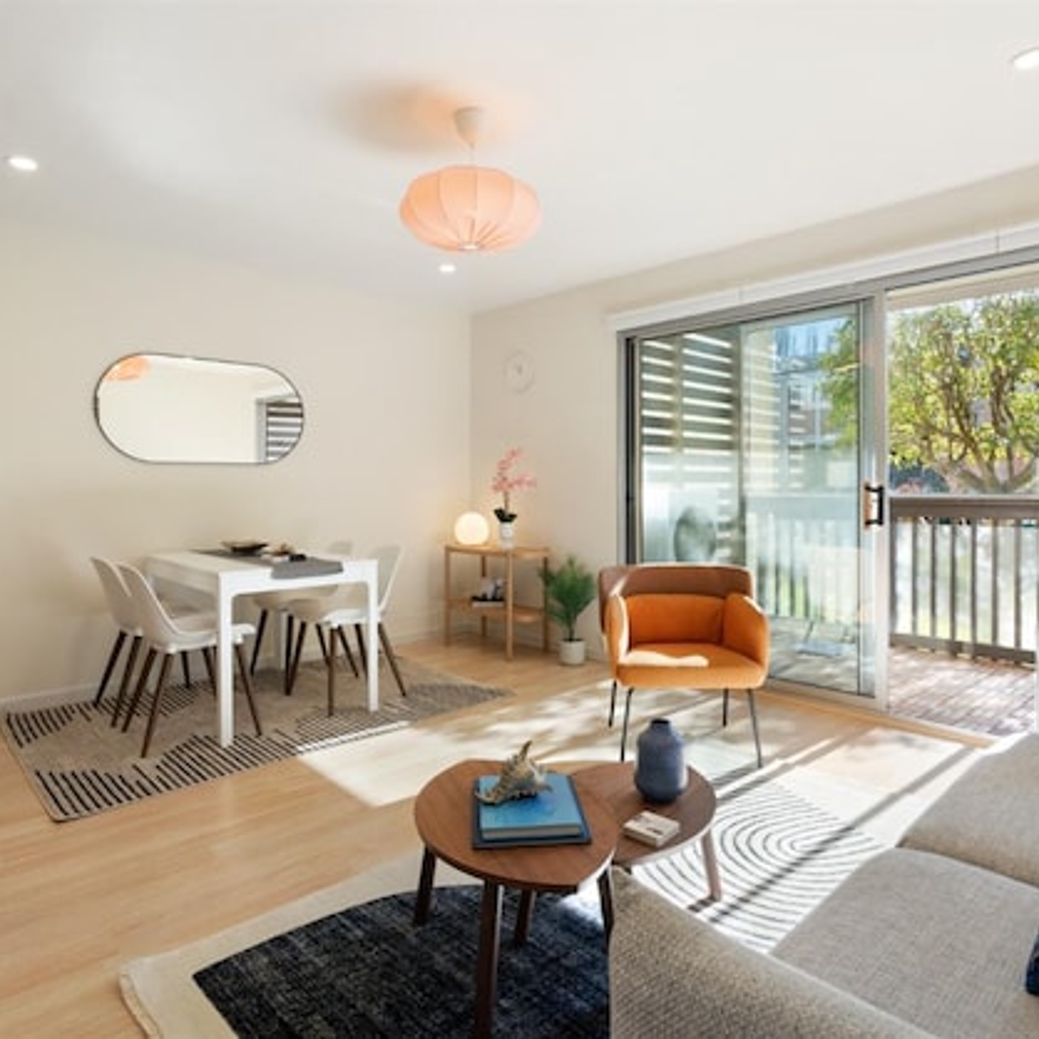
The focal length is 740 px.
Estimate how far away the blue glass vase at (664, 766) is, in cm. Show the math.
Edge pixels: (665, 717), (659, 805)
Physical size ≈ 21.1 cm
Size in pixels = sqrt((665 - 659)^2 + (805 - 717)^2) = 88 px
Distance = focal length * physical size / size in pixels = 740 * 21.1 / 88 = 177.4 cm
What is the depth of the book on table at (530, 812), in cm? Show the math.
Edge pixels: (473, 817), (584, 812)
Physical size ≈ 23.3 cm
Size in pixels = sqrt((584 - 473)^2 + (817 - 812)^2) = 111 px
Distance = focal length * physical size / size in pixels = 740 * 23.3 / 111 = 155.3 cm
